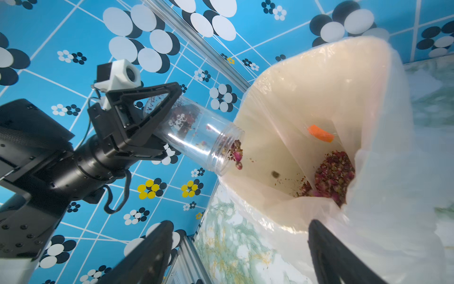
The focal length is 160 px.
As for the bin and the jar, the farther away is the bin.
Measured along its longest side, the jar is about 0.091 meters.
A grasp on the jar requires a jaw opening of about 0.063 meters.
